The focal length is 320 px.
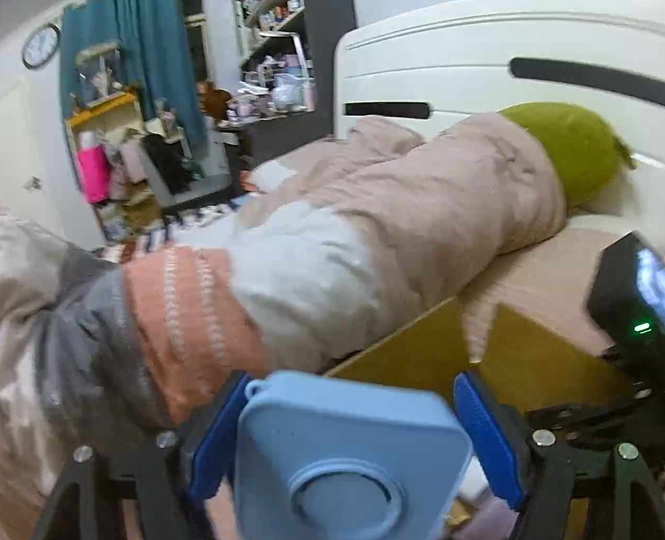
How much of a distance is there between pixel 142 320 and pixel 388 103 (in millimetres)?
1047

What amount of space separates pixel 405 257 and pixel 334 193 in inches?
5.71

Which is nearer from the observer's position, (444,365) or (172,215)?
(444,365)

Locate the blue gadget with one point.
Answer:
(345, 474)

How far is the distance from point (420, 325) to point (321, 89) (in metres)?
1.378

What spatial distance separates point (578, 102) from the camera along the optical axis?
1.513 feet

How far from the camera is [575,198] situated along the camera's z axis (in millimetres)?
453

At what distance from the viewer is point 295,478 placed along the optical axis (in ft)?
0.268

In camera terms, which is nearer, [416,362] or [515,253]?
[416,362]

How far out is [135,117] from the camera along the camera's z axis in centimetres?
204.7

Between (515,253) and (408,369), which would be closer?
(408,369)

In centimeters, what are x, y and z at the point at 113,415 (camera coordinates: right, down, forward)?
(-24.4, 15.3, 26.7)

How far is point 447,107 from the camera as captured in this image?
0.809 m

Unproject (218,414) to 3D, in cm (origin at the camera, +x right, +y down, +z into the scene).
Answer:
(-3.4, 4.1, 8.2)

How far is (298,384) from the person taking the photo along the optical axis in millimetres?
96

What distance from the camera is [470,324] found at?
0.411 metres

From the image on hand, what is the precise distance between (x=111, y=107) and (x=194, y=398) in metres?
2.625

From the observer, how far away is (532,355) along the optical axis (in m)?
0.215
